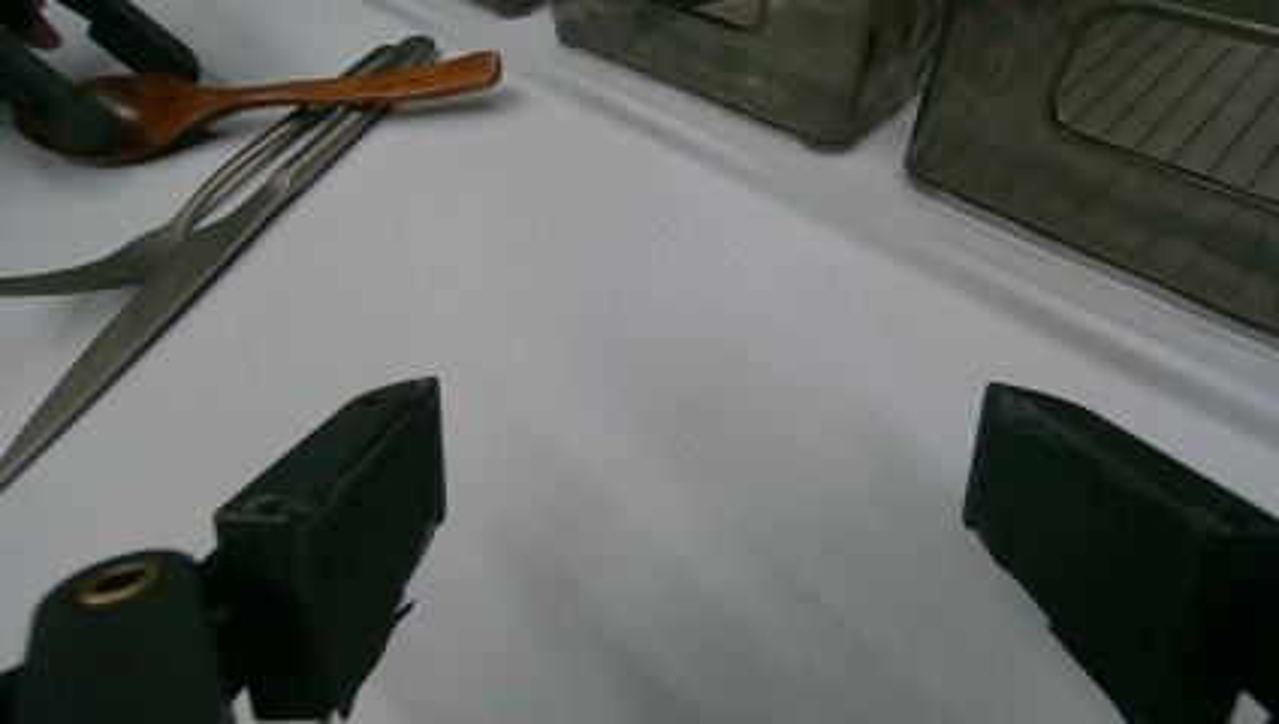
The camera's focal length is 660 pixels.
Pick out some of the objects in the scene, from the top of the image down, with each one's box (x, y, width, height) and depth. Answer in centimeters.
gray transparent plastic bin: [908, 0, 371, 344]; 20.8 cm
gray transparent plastic bin: [552, 0, 392, 151]; 20.2 cm
metal knife: [0, 36, 437, 456]; 20.6 cm
metal fork: [0, 48, 389, 248]; 20.6 cm

